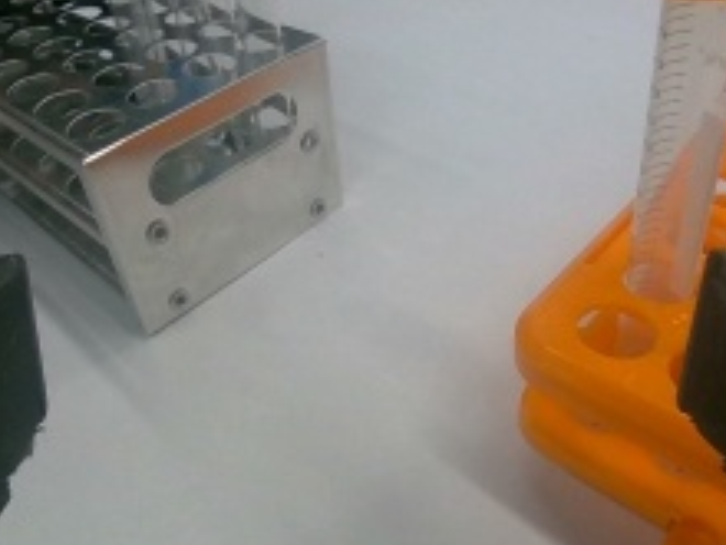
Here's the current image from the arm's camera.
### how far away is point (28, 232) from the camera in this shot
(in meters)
0.309 meters.

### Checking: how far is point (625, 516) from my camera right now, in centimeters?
19.0 centimeters.

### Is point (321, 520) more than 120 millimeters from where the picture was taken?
Yep.

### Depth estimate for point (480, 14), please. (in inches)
17.1 inches.

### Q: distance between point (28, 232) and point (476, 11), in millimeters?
288 millimeters.

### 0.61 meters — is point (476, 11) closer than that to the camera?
Yep.

